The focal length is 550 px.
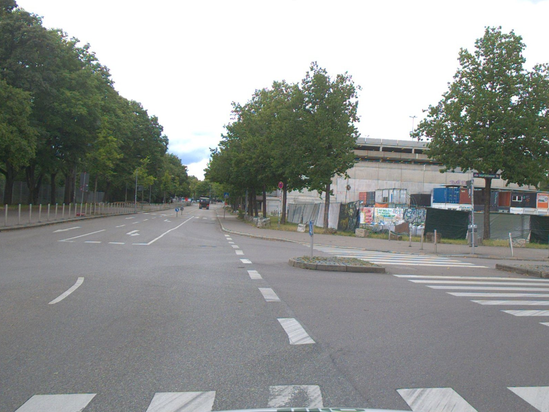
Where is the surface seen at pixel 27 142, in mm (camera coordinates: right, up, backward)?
(-15269, 3712, -34755)

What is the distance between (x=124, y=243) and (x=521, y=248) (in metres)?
17.8

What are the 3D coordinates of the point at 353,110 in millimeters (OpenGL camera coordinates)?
(5075, 5865, -35400)

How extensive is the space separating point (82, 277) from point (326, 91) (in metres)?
26.1

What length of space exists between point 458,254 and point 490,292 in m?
11.3

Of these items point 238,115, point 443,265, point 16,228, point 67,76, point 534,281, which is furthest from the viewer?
point 238,115

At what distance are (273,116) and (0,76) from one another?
20288 mm

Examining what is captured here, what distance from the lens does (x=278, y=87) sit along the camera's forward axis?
147 feet

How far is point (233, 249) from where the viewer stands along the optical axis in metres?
20.3

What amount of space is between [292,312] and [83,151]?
49029 mm

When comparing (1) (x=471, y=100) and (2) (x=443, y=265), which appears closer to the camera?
(2) (x=443, y=265)

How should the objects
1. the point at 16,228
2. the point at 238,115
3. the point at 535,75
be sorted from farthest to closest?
1. the point at 238,115
2. the point at 535,75
3. the point at 16,228

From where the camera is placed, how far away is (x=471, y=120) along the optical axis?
93.4 feet

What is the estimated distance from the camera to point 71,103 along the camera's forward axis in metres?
44.6

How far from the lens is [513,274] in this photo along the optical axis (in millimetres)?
14956

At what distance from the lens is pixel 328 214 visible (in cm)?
3759

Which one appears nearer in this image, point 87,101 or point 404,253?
point 404,253

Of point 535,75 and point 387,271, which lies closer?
point 387,271

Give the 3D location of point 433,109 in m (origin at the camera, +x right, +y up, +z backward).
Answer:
(8.81, 5.09, -30.30)

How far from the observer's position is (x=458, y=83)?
31.0 metres

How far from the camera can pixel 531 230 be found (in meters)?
34.3

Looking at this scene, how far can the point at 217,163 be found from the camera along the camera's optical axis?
51682 mm

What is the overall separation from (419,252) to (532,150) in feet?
32.6
